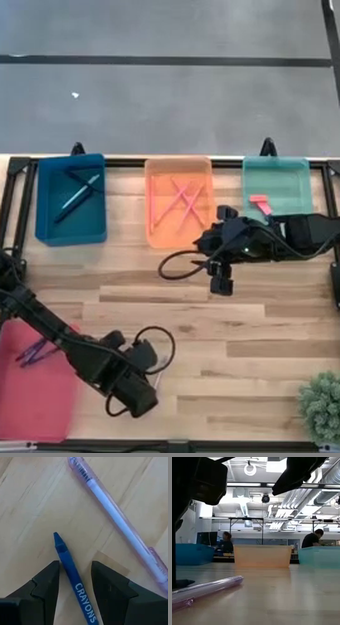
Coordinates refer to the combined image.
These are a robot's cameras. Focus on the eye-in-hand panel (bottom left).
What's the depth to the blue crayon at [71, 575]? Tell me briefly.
Somewhere near 10 centimeters.
